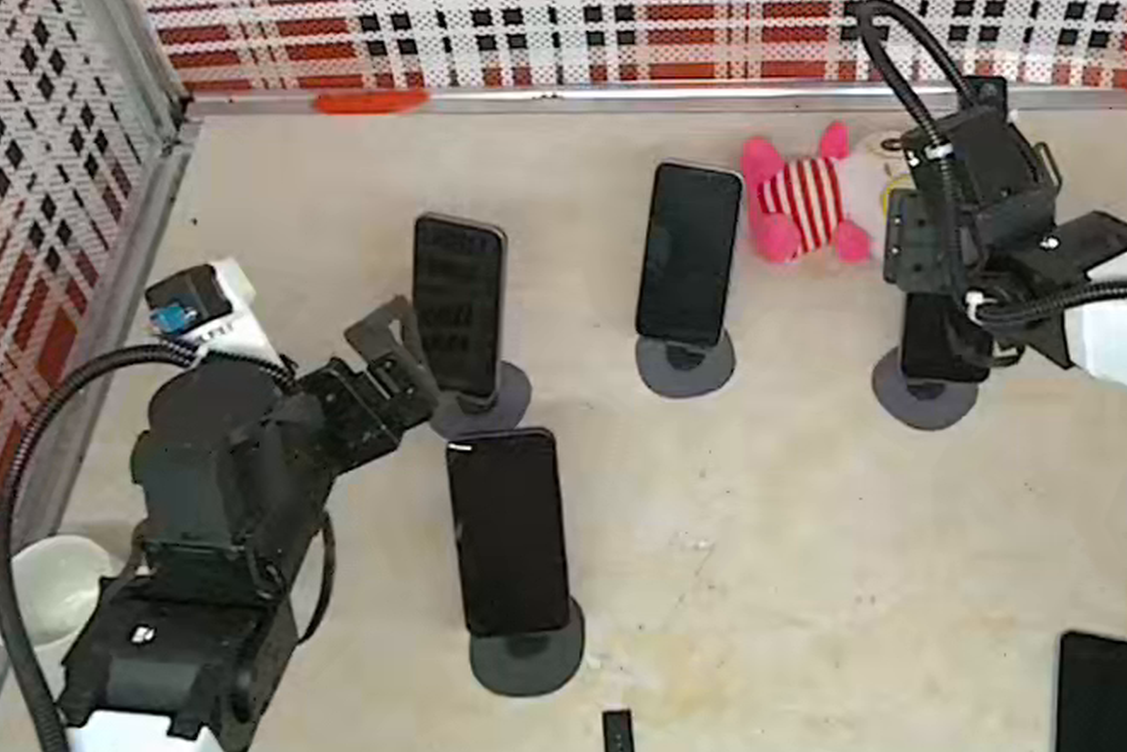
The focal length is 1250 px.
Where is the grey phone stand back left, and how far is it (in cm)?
(507, 411), 101.3 cm
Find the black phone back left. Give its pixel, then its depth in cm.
(461, 265), 92.4 cm
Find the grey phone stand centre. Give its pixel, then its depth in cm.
(926, 403), 101.8 cm
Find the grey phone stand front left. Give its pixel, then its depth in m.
(505, 660), 0.883 m
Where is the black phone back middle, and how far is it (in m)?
(693, 224), 0.946 m
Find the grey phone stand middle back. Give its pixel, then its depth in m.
(669, 367), 1.038 m
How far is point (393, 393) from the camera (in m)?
0.704
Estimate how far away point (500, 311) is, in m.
0.927
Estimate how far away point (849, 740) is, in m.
0.855
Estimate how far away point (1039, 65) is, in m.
1.277
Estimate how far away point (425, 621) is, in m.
0.903
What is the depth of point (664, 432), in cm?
100.4
